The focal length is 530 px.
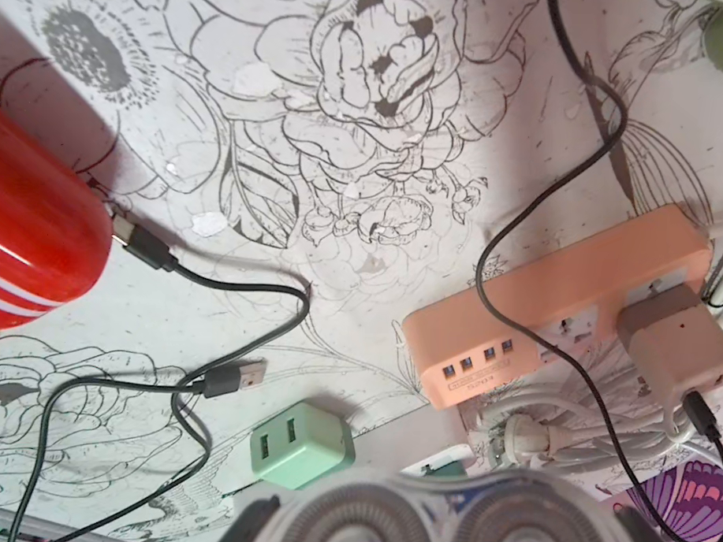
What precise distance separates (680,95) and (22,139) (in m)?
0.230

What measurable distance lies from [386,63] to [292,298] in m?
0.111

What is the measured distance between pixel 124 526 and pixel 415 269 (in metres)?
0.255

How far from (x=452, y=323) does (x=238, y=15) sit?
164mm

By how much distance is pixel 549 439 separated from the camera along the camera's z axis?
390mm

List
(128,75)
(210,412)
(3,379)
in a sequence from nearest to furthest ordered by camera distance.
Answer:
(128,75)
(3,379)
(210,412)

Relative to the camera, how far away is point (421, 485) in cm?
7.2

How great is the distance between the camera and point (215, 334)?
250 mm

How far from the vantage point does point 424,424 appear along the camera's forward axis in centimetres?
34.9

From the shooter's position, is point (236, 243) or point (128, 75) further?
point (236, 243)

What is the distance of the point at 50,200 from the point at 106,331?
88mm

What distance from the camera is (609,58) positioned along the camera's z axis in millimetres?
183

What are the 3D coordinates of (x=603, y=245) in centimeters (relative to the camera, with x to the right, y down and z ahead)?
(12.4, -1.2, 25.6)

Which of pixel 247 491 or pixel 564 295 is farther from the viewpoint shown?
pixel 247 491

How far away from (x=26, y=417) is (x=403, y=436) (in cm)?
19.7

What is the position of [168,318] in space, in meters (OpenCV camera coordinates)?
(-0.077, 0.017, 0.235)

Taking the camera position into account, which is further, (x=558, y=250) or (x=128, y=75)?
(x=558, y=250)

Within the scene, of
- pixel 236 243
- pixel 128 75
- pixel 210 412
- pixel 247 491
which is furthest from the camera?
pixel 247 491

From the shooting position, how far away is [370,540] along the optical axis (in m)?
0.069

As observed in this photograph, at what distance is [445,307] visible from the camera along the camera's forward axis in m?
0.268

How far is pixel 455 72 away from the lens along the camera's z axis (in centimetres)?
17.6

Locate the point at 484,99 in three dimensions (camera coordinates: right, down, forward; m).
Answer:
(0.045, -0.059, 0.186)

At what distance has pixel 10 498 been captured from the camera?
309 mm
